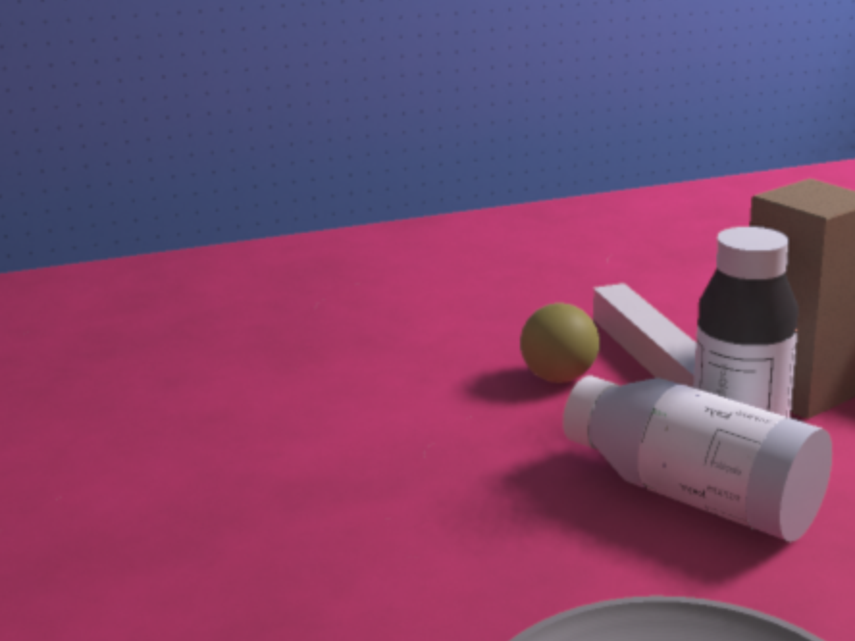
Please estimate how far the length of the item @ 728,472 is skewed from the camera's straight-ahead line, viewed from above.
Approx. 48 degrees.
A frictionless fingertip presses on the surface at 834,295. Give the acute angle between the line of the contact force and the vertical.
Approx. 90 degrees.
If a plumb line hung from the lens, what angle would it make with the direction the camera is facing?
Approx. 67 degrees.
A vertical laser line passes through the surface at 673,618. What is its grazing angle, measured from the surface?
Approx. 57 degrees.
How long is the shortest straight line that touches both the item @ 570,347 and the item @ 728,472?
Approx. 0.049 m.
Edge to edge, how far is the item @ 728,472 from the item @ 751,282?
Approx. 0.006 m.
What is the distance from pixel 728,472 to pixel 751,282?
Approx. 0.086 m.
